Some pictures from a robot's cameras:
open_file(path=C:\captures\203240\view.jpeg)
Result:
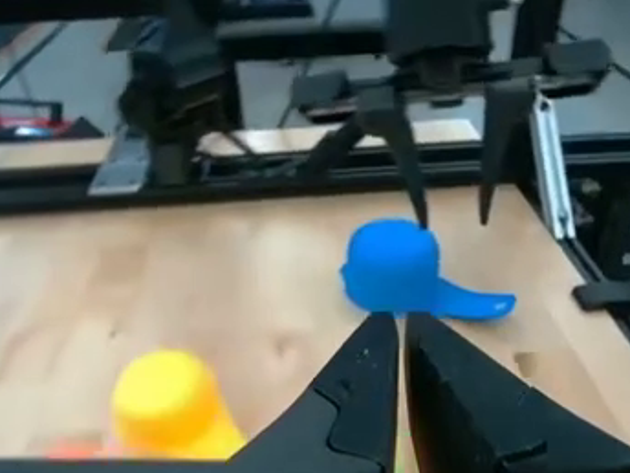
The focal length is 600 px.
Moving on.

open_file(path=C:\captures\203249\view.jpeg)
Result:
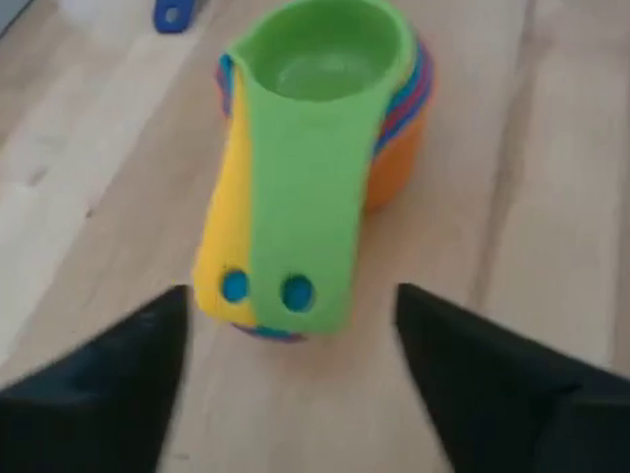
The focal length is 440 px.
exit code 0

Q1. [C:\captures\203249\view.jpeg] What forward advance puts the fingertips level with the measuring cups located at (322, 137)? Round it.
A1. 6 cm

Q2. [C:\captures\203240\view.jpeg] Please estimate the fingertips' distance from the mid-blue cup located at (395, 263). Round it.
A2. 34 cm

